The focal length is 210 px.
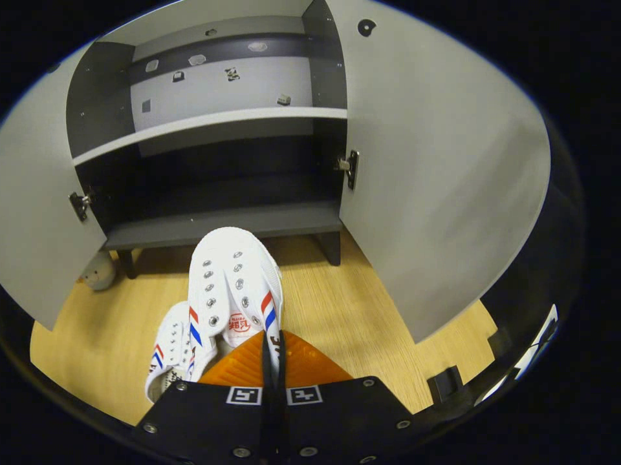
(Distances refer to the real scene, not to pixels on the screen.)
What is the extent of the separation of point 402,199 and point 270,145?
402mm

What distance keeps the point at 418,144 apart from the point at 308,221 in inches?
9.10

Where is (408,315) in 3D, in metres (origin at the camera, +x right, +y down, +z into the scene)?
(0.113, 0.101, 0.193)

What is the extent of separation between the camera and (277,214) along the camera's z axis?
1.182 feet

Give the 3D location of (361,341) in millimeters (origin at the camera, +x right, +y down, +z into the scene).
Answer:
(95, 202, 293)

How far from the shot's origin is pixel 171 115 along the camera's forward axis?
0.341m

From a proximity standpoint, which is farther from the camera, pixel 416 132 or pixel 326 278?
pixel 326 278

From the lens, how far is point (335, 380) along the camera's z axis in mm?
74

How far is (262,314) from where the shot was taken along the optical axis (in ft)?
0.428

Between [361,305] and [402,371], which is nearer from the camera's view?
[402,371]

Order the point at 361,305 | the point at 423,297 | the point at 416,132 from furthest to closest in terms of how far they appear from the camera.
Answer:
the point at 361,305 > the point at 423,297 > the point at 416,132

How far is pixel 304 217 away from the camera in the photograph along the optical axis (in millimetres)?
357

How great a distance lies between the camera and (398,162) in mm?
188

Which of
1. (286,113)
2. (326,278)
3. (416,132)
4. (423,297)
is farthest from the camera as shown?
(326,278)

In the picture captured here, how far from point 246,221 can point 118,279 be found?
0.383m

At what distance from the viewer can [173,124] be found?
17.2 cm

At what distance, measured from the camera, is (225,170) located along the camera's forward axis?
485mm

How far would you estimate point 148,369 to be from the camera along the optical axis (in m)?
0.181

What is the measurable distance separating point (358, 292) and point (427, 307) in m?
0.222

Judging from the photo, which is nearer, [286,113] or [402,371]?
[286,113]

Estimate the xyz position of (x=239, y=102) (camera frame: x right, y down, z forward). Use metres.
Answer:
(-0.150, -0.358, 0.377)

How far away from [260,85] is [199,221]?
393 mm

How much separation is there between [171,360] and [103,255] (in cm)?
29.1
